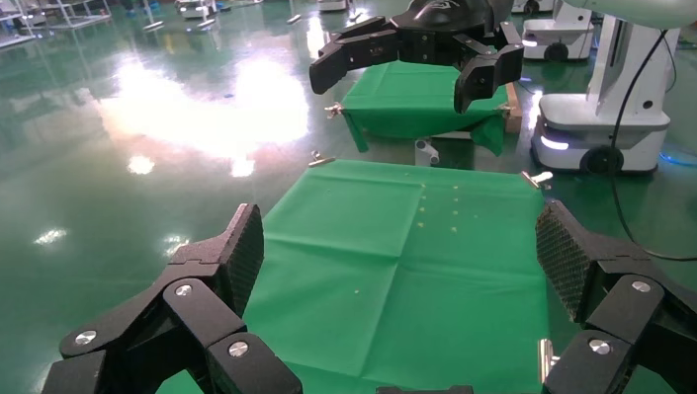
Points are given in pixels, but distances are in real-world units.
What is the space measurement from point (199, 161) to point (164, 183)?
26.9cm

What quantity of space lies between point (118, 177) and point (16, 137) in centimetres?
110.6

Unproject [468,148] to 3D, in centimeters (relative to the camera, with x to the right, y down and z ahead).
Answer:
(72.1, -29.2, 255.2)

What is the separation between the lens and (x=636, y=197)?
195.7 centimetres

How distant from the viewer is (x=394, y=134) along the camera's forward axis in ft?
5.070

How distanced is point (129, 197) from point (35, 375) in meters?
1.086

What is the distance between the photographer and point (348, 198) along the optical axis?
99.9 cm

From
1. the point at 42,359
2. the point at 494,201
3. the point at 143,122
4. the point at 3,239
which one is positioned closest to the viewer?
the point at 494,201

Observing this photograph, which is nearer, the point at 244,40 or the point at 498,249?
the point at 498,249

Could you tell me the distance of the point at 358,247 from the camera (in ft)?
2.812

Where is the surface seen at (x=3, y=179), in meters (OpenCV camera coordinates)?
(-2.020, -0.105, 2.614)

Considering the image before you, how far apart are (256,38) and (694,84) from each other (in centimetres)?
434.2

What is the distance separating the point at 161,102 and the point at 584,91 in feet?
10.918

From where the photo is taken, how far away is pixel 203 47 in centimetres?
482.5

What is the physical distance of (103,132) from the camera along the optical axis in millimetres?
3089

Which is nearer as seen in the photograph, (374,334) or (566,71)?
(374,334)

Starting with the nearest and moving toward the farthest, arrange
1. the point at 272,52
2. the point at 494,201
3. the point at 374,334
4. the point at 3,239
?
1. the point at 374,334
2. the point at 494,201
3. the point at 3,239
4. the point at 272,52

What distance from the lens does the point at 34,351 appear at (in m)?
1.583

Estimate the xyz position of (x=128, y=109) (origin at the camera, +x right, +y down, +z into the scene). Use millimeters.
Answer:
(-1716, -689, 3433)

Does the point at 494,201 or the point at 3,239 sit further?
the point at 3,239

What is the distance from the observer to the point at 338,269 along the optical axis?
0.810 m

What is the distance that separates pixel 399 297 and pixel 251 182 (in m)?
1.858

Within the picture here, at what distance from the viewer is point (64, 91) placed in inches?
149.73
